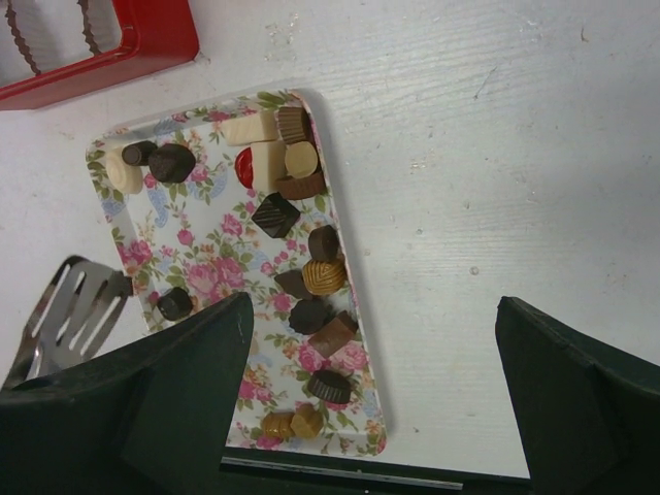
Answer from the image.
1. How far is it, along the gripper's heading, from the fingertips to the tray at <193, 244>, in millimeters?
approximately 160 mm
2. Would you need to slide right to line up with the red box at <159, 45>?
no
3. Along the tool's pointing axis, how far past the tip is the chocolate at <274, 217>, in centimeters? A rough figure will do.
approximately 14 cm
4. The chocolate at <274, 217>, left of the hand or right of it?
left
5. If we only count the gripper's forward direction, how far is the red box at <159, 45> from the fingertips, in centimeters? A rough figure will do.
approximately 20 cm
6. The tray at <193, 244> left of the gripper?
yes
